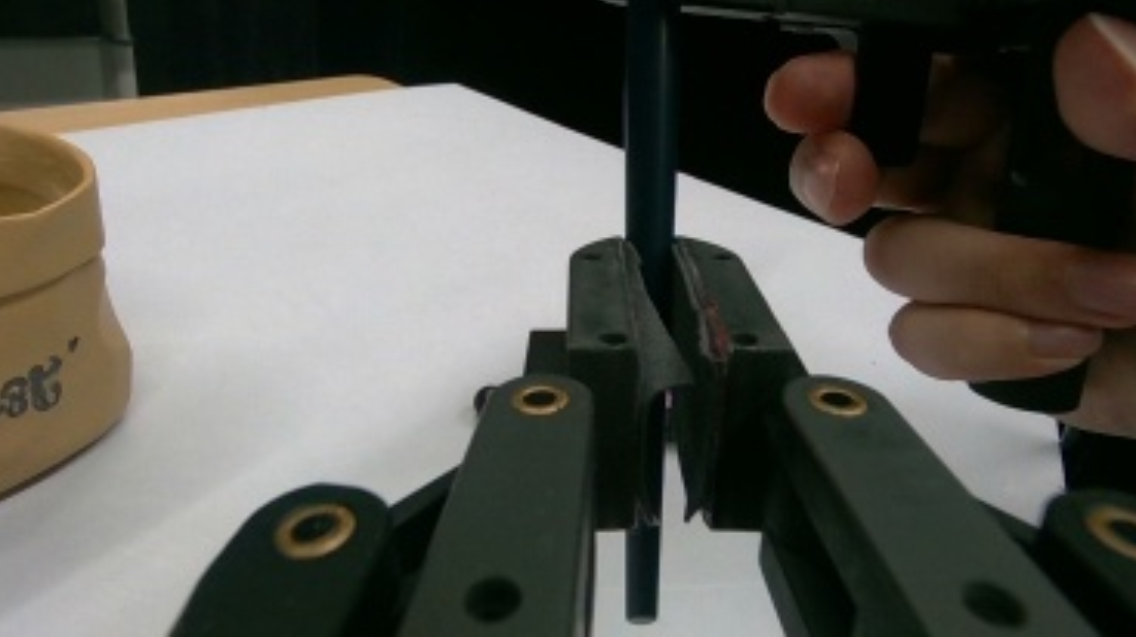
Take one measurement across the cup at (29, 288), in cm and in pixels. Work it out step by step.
Real size ~ 9.3 cm
Edges: (29, 131), (29, 483)
Apparent size = 483 - 131 = 352 px
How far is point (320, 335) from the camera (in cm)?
25.5
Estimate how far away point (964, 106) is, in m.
0.161
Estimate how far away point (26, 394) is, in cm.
16.0
